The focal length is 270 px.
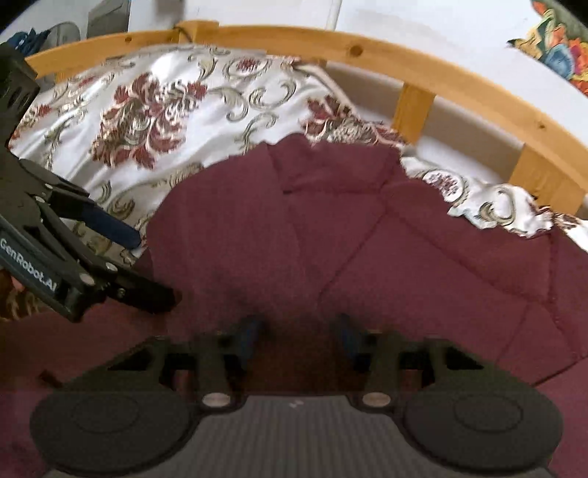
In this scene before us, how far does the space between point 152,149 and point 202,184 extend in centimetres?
13.1

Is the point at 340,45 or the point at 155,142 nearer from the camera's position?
the point at 155,142

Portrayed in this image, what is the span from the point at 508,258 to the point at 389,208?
0.399ft

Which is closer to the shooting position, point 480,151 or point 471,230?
point 471,230

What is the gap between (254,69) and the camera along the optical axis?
13.92 inches

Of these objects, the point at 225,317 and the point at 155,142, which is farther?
the point at 155,142

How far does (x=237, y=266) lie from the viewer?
0.618 feet

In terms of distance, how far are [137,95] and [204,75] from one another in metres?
0.109

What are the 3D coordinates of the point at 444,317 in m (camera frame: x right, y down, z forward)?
(0.100, 0.043, 0.161)

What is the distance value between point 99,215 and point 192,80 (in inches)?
10.75

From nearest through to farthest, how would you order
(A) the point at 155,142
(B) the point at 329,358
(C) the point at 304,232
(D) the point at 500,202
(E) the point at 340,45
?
(B) the point at 329,358
(C) the point at 304,232
(D) the point at 500,202
(A) the point at 155,142
(E) the point at 340,45

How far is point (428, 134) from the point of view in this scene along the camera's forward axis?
13.99 inches

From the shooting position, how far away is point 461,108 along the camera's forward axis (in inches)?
11.85

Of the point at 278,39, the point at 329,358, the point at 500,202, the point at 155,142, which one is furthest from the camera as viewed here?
the point at 278,39

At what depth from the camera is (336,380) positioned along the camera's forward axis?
13.7 cm

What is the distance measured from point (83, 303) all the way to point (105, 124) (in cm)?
31.5

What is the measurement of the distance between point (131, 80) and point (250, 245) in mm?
337

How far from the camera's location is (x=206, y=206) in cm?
22.4

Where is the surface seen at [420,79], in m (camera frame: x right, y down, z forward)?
(0.175, -0.249, 0.300)

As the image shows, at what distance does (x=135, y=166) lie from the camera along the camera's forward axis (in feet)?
0.913

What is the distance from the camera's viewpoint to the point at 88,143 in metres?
0.256

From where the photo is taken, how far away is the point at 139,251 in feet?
0.678

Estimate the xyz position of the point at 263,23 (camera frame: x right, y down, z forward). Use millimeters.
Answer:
(-74, -507, 434)
